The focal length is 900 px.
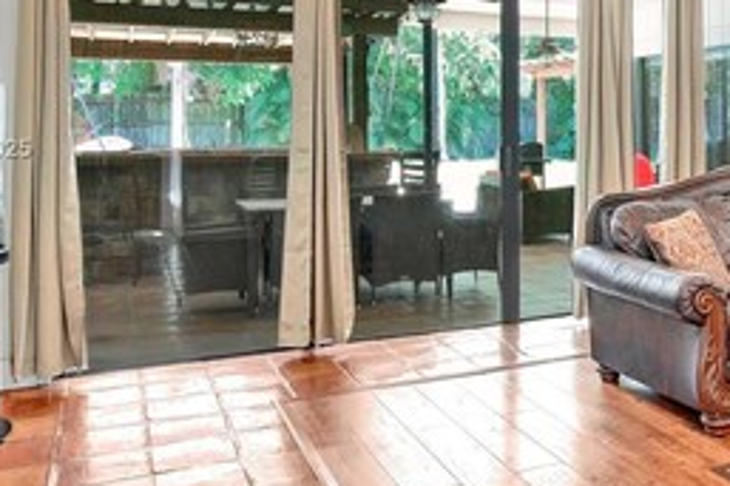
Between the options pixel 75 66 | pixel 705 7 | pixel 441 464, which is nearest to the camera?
pixel 441 464

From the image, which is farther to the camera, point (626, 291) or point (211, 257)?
point (211, 257)

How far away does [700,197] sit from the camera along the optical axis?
4366 millimetres

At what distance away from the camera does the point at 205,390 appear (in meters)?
4.60

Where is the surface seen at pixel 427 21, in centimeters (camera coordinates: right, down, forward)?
(38, -132, 531)

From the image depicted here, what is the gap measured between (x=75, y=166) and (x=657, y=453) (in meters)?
3.06

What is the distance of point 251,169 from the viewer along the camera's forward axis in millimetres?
5192

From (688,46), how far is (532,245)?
1.69 metres

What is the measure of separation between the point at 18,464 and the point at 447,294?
262 centimetres

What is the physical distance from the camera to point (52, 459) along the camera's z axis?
12.6 feet

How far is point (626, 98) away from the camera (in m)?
5.39

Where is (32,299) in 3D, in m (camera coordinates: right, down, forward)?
(-1.49, 0.24, 4.72)

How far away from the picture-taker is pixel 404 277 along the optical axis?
5.63 m

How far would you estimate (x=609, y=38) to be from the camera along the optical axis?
17.5 ft

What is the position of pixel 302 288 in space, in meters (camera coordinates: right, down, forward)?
(-0.30, 0.23, 5.05)

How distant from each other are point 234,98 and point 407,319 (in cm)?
163

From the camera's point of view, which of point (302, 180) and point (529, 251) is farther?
point (529, 251)

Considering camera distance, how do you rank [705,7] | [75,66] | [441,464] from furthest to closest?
[705,7] > [75,66] > [441,464]

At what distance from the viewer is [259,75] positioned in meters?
5.08

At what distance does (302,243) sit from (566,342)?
158 centimetres

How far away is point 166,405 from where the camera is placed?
4425 mm

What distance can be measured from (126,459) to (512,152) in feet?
9.15

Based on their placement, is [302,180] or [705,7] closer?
[302,180]
